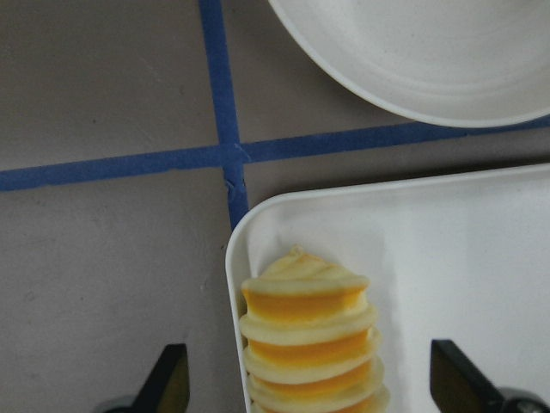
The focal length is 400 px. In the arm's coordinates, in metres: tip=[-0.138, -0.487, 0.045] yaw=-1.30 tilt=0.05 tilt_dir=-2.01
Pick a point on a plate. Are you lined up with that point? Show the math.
Plate: pixel (465, 64)
Spot straight below the gripper: (303, 340)
Offset right in the picture ≈ 0.080 m
Offset up in the picture ≈ 0.116 m
Picture right, in the arm's axes = (cos(yaw), sin(yaw)) = (cos(-1.30), sin(-1.30)) = (0.267, -0.964)
Picture up, in the arm's axes = (-sin(yaw), cos(yaw)) = (0.964, 0.267)
Move = offset right × picture right + offset up × picture up = 0.080 × (0.267, -0.964) + 0.116 × (0.964, 0.267) = (0.133, -0.046) m
Target = tip + move = (-0.138, -0.487) + (0.133, -0.046) = (-0.005, -0.533) m
Distance to move = √(0.133² + (-0.046)²) = 0.141 m
Lined up (within 0.02 m)? 0.141 ≥ 0.02, so no
